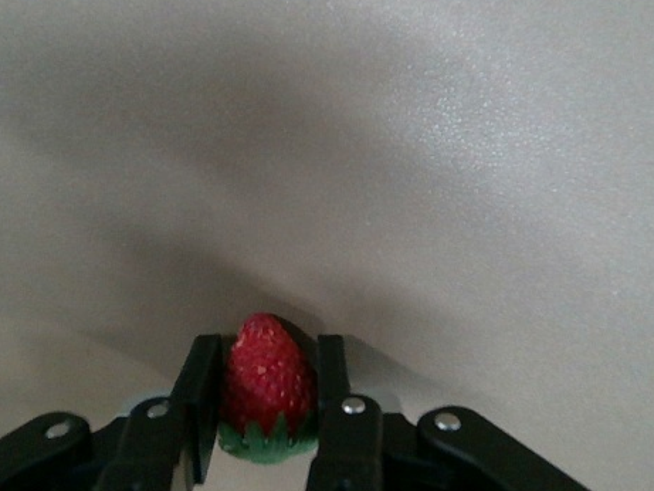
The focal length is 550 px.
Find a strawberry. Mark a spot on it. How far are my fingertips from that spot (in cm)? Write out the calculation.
Where the fingertips would meet: pixel (271, 385), depth ≈ 16.4 cm
Strawberry: pixel (267, 425), depth ≈ 12.8 cm
Ahead = object depth - fingertip depth = 12.8 - 16.4 = -3.6 cm
Right of the fingertips ≈ 0.2 cm
Down from the fingertips ≈ -0.4 cm
Straight-line distance = sqrt(ahead^2 + right^2 + down^2) = sqrt((-3.6)^2 + 0.2^2 + (-0.4)^2) = 3.6 cm
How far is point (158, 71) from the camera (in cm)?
14.3
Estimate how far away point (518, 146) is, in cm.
14.1
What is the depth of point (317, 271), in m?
0.150
